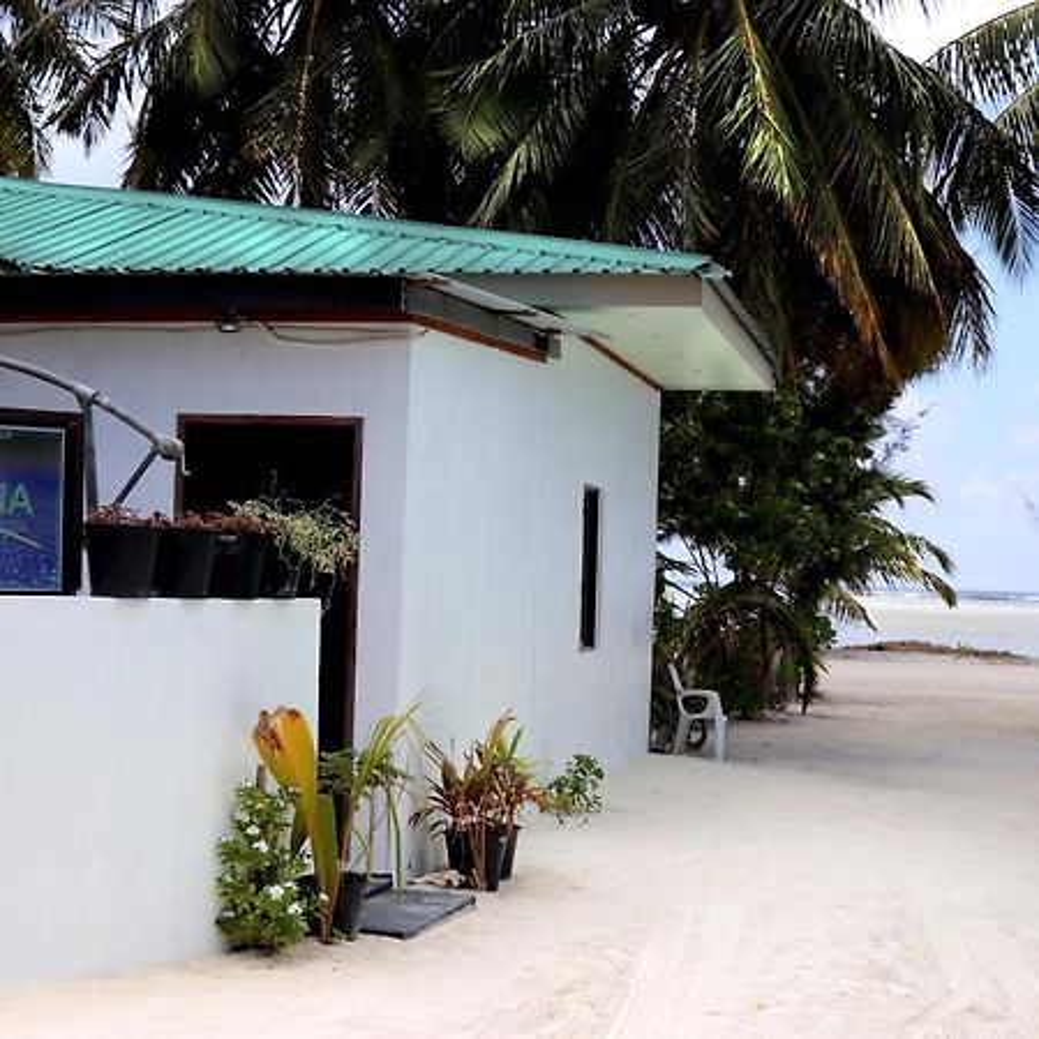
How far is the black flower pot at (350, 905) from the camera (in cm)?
791.0
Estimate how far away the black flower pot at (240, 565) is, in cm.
769.1
